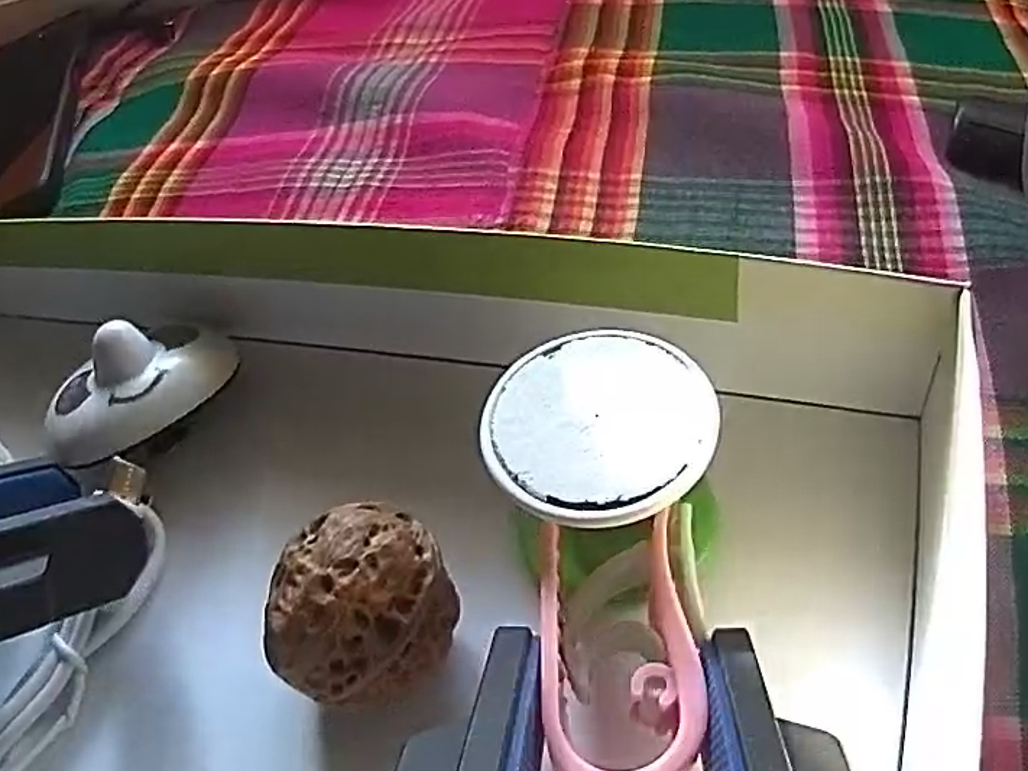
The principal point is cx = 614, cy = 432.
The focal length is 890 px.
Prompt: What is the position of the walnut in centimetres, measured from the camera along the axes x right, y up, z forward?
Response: -3.5, -2.3, 12.1

